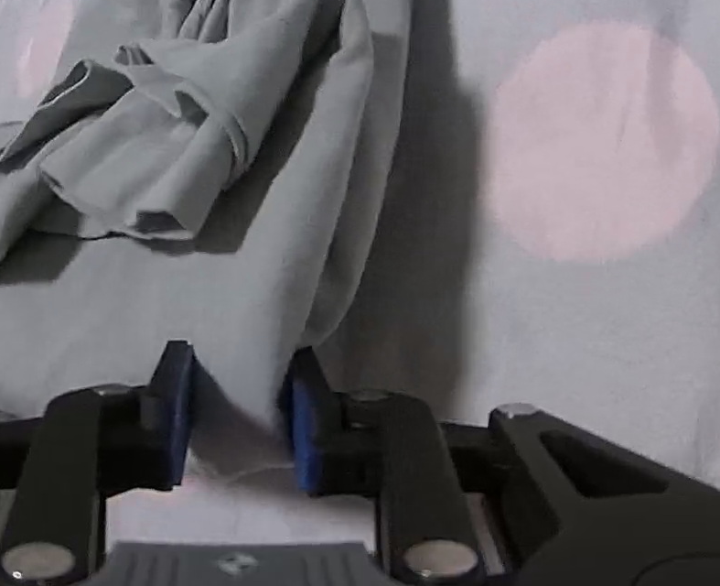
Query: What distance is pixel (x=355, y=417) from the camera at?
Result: 10.2 cm.
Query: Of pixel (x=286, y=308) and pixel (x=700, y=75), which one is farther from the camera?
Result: Pixel (x=700, y=75).
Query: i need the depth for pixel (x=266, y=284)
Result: 14.4 cm.
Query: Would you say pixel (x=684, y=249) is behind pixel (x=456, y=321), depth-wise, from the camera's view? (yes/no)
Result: No.
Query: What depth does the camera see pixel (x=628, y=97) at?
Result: 17.6 cm.
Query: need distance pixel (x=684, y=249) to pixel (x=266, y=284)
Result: 10.4 cm.
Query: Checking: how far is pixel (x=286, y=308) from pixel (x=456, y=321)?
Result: 6.6 cm.
